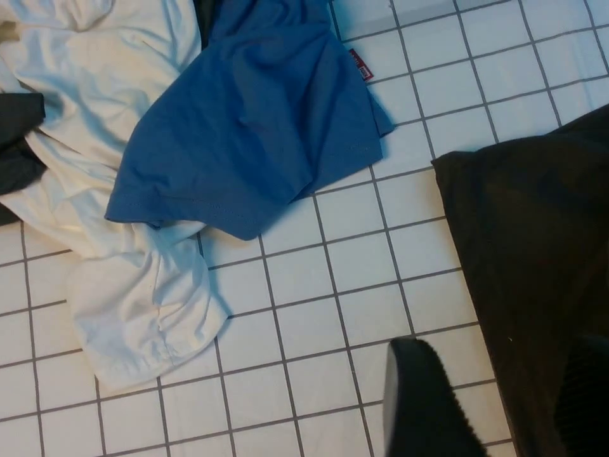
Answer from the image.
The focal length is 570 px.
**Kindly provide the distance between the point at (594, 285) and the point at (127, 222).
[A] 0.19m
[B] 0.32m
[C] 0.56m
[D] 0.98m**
B

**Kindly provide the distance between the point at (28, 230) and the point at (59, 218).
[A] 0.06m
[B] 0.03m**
A

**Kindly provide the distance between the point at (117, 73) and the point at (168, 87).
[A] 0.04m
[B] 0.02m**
A

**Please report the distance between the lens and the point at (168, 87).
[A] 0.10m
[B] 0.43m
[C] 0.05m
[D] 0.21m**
B

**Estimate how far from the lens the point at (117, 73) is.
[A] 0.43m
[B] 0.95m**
A

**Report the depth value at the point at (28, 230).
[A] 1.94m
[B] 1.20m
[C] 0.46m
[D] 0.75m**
C

